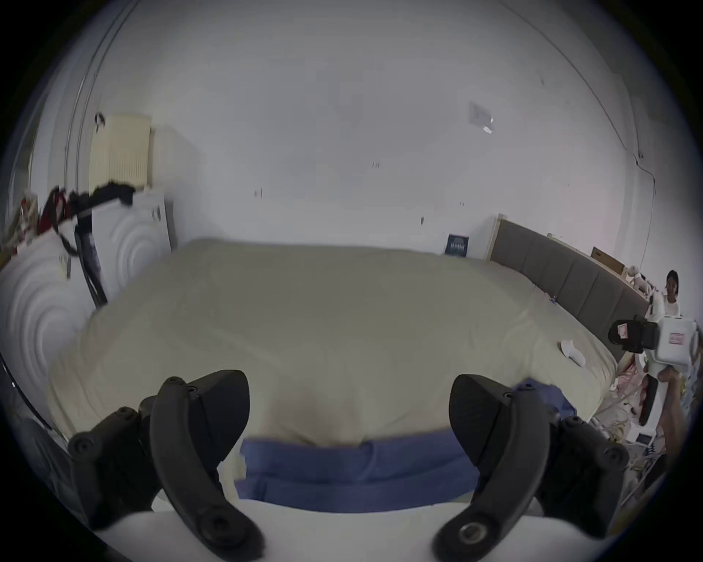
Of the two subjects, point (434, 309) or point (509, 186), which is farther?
point (509, 186)

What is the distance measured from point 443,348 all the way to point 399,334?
12.2 cm

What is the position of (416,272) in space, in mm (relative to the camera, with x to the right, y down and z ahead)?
(280, -40, 883)

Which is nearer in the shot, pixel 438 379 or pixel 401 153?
pixel 438 379

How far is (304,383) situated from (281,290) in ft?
1.158

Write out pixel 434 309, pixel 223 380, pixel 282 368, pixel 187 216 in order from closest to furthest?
pixel 223 380, pixel 282 368, pixel 434 309, pixel 187 216

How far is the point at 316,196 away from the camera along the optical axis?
3.487ft

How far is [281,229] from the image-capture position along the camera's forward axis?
1122mm

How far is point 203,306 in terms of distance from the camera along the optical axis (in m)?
0.502

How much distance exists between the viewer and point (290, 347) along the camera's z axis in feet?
1.428

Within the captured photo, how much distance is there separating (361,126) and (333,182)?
0.358 meters

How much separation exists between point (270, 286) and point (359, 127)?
93.4 centimetres

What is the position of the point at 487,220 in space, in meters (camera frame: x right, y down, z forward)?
(0.954, -0.434, 1.224)

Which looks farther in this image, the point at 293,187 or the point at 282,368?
the point at 293,187

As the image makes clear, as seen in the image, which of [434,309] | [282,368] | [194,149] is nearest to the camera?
[282,368]

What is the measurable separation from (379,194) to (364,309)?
765 millimetres

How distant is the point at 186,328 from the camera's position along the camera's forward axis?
16.31 inches

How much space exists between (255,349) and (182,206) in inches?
46.44

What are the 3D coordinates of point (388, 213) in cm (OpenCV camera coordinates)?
(20.9, -39.9, 115.0)

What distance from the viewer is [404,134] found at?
947 millimetres

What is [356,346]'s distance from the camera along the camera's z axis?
46.4 cm

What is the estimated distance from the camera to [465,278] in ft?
2.904

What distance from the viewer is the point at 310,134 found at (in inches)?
35.56
